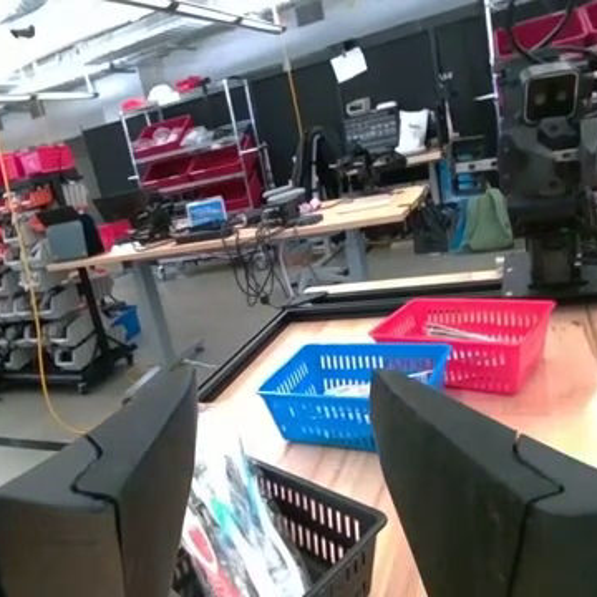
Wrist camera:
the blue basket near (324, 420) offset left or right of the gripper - right: 6 centimetres
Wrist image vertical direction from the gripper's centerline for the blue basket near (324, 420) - down
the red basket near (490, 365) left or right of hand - right
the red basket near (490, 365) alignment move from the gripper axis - right: 22 centimetres, down: 16 centimetres
